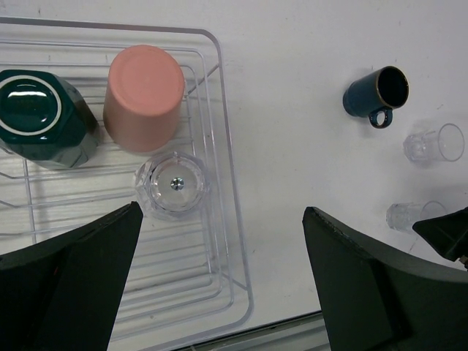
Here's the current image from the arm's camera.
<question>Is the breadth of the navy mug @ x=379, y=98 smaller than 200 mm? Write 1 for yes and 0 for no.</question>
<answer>1</answer>
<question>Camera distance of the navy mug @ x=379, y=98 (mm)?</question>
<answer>411</answer>
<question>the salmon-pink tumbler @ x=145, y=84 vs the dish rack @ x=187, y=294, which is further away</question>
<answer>dish rack</answer>
